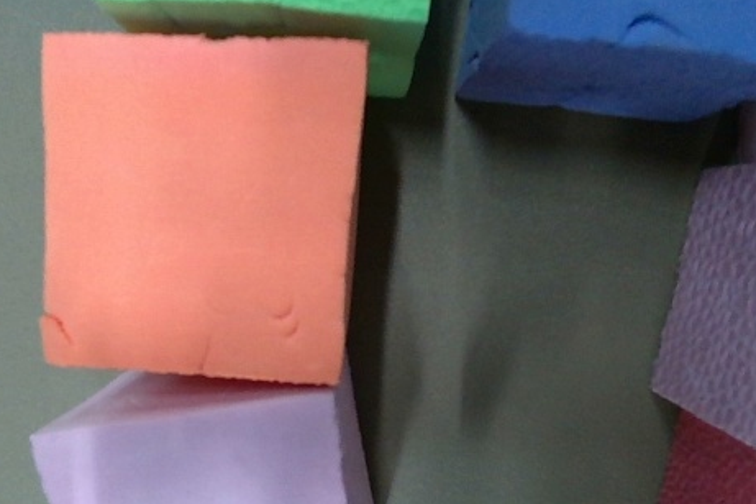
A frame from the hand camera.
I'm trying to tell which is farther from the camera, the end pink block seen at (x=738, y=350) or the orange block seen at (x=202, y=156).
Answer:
the end pink block
